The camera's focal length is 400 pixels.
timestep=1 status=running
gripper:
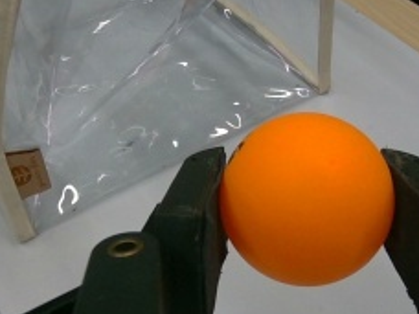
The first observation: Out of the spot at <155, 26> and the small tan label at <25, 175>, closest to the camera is the small tan label at <25, 175>.
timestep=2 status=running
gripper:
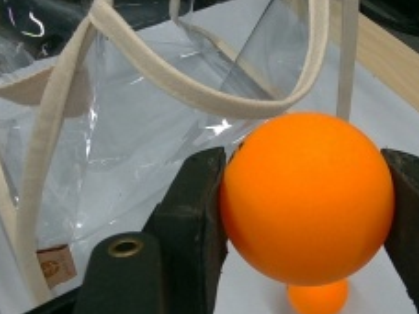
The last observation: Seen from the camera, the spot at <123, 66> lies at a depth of 431 millimetres.
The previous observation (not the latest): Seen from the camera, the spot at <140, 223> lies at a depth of 263 millimetres.
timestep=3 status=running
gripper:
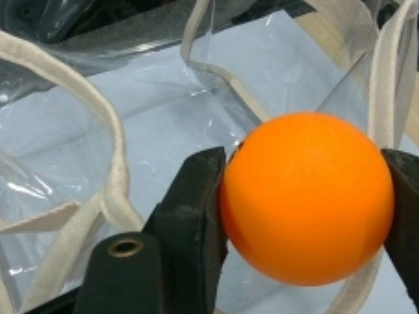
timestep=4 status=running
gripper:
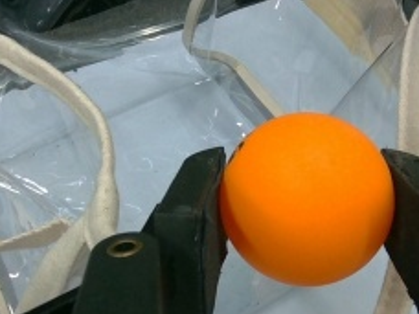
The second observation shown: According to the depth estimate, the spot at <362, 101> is 380 millimetres from the camera.
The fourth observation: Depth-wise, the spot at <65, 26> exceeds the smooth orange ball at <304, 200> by 201 millimetres.
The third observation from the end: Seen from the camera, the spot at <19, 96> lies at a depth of 214 millimetres.
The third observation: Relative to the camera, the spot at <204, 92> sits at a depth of 399 millimetres.
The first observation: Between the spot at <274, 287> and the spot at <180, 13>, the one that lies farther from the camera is the spot at <180, 13>.
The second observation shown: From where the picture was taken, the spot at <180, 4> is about 394 millimetres away.
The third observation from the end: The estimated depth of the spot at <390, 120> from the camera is 363 millimetres.
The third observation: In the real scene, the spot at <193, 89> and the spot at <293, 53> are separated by 118 millimetres, point to point.
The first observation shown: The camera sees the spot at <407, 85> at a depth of 326 millimetres.
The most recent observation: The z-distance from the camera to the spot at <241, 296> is 274 millimetres.
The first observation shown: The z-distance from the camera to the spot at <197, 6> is 403 millimetres.
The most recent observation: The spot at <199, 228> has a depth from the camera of 70 millimetres.
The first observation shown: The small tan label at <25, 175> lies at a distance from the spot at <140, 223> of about 71 millimetres.
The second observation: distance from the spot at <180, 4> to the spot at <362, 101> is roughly 202 millimetres
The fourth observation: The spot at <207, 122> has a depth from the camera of 352 millimetres.
